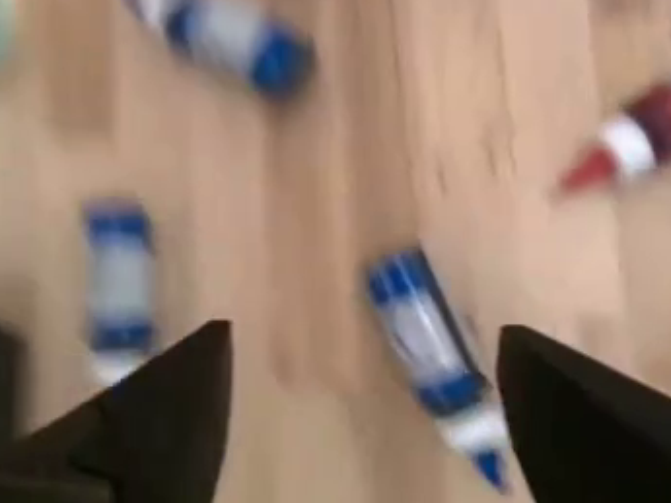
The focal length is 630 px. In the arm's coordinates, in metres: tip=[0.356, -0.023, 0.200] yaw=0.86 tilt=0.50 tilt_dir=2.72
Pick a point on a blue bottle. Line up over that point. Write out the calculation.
Blue bottle: pixel (405, 290)
Spot straight below the gripper: (394, 330)
Error right in the picture ≈ 0.006 m
Error up in the picture ≈ 0.019 m
Picture right, in the arm's axes = (cos(yaw), sin(yaw)) = (cos(0.86), sin(0.86)) = (0.652, 0.758)
Picture up, in the arm's axes = (-sin(yaw), cos(yaw)) = (-0.758, 0.652)
Move = error right * picture right + error up * picture up = 0.006 * (0.652, 0.758) + 0.019 * (-0.758, 0.652) = (-0.010, 0.017) m
New position = tip + move = (0.356, -0.023) + (-0.010, 0.017) = (0.346, -0.006) m
Distance to move = sqrt((-0.010)^2 + 0.017^2) = 0.01972 m
Already lined up (within 0.02 m)? 0.01972 < 0.02, so yes
